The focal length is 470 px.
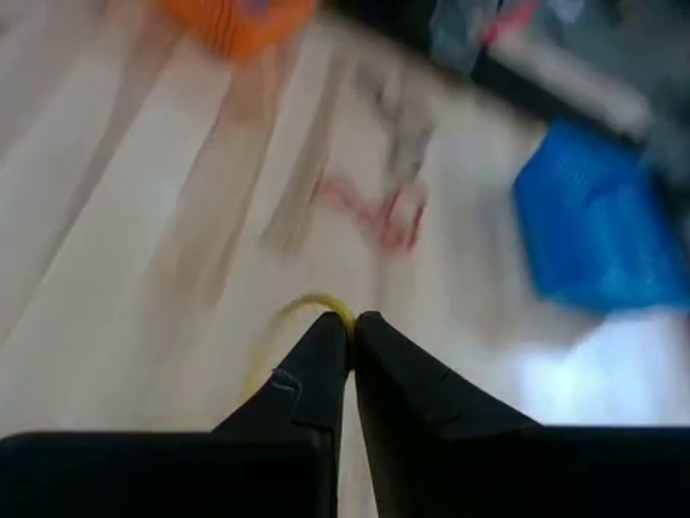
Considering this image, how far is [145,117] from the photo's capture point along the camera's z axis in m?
0.292

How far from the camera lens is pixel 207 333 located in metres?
0.247

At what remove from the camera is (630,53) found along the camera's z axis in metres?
3.402

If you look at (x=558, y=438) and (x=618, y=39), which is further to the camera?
(x=618, y=39)

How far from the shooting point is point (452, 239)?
1.237ft

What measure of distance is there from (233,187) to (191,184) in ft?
0.089

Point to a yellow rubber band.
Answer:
(314, 300)

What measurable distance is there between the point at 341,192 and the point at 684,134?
358.5cm

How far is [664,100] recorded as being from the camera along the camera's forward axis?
325.5 cm

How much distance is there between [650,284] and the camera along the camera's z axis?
0.410 m

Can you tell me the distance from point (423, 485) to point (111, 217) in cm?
23.9

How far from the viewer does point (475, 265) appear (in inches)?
14.77

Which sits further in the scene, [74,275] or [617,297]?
[617,297]

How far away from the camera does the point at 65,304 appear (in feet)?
0.719

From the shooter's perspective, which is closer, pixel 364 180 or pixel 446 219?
pixel 364 180

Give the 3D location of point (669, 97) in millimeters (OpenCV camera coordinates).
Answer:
(2211, -1106, 3332)

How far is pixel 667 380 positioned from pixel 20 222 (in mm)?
501

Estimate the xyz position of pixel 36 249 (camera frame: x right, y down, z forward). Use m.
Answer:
(-0.155, -0.005, 0.224)
